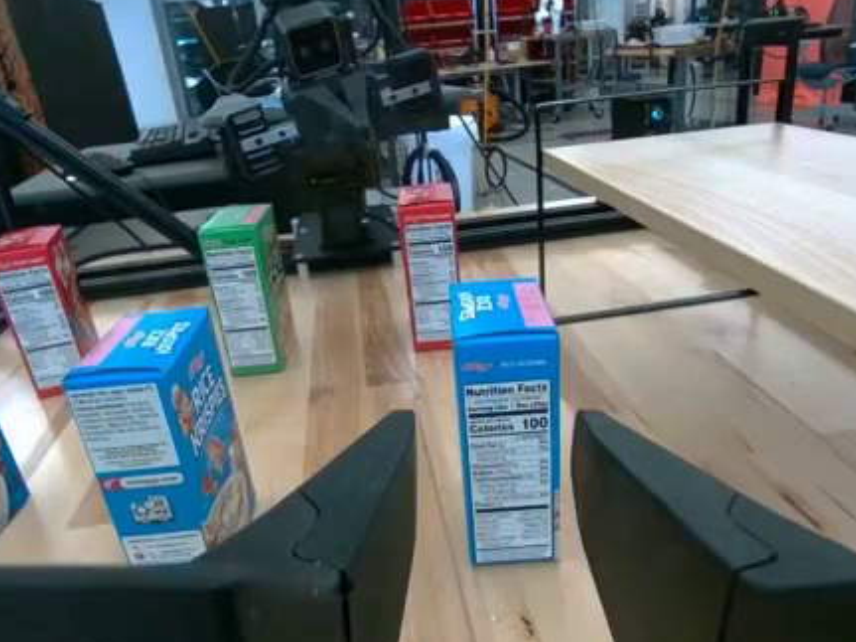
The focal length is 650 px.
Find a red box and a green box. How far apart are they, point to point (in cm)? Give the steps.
Red box: pixel (24, 259), depth ≈ 48.2 cm
Green box: pixel (237, 233), depth ≈ 47.5 cm
Gap across the image ≈ 16.5 cm
Depth gap = 48.2 − 47.5 = 0.7 cm
Total distance = √(gap across the image² + depth gap²) = √(16.5² + 0.7²) = 16.5 cm
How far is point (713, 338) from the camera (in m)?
0.484
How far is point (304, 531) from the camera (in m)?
0.065
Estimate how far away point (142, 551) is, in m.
0.303
